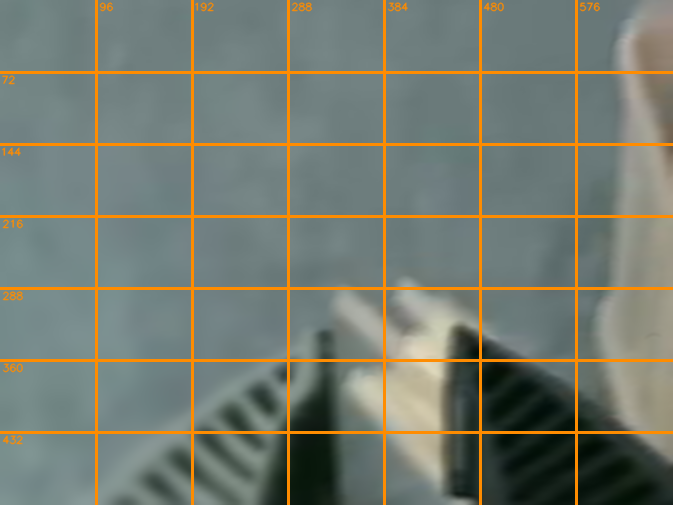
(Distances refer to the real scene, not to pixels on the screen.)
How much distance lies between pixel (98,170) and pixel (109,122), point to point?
In the real scene, pixel (98,170) and pixel (109,122) are separated by 2.3cm, point to point.
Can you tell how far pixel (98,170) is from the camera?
From the lens, pixel (98,170) is about 45.1cm away.
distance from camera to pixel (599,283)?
Seen from the camera, pixel (599,283) lies at a depth of 40.0cm.
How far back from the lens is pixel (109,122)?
Measured from the camera, pixel (109,122) is 46.1cm away.
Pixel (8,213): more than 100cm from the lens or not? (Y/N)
N
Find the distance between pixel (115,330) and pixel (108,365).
The vector from pixel (115,330) to pixel (108,365) has a length of 1.3cm.
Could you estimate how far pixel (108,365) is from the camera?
The distance between the lens and pixel (108,365) is 41.0cm.
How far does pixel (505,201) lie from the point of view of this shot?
The distance between the camera and pixel (505,201) comes out to 42.2cm.
